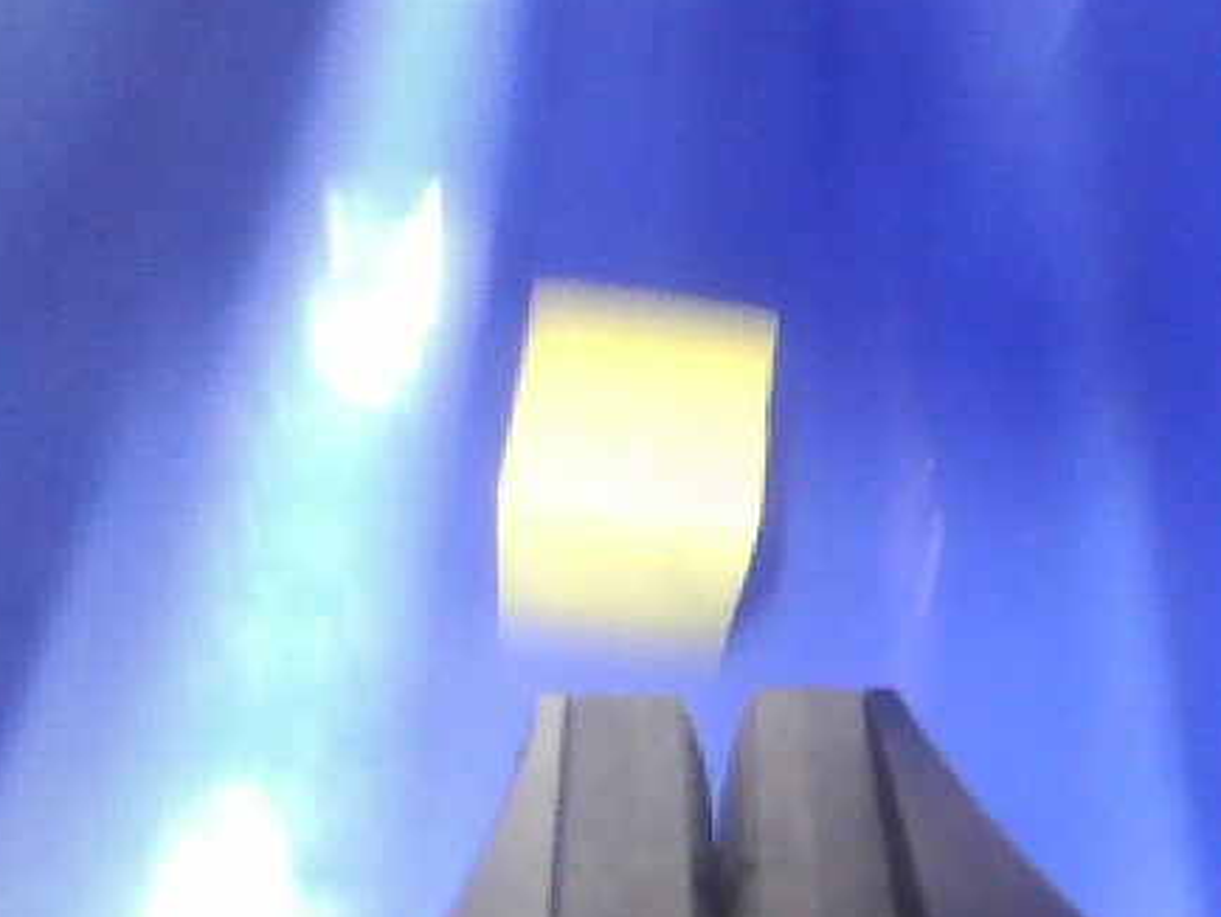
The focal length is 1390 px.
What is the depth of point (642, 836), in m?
0.088
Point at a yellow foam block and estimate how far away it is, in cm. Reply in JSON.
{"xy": [634, 462], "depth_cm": 31.9}
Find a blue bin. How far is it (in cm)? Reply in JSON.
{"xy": [74, 488], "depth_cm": 35.5}
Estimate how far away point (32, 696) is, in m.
0.324
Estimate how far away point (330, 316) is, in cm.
40.0
